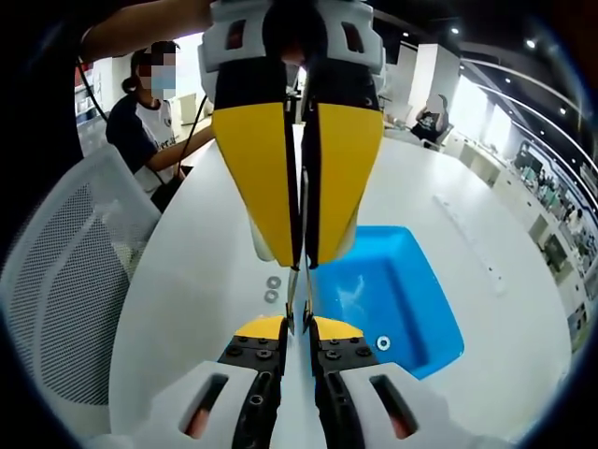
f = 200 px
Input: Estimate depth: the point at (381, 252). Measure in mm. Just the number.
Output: 239
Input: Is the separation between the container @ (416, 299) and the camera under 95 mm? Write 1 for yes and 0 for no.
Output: 0
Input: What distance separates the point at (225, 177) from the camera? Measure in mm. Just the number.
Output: 362
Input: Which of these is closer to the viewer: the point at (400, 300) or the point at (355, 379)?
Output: point at (355, 379)
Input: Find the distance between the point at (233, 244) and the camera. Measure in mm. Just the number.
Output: 244
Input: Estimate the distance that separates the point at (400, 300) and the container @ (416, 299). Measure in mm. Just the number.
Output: 20
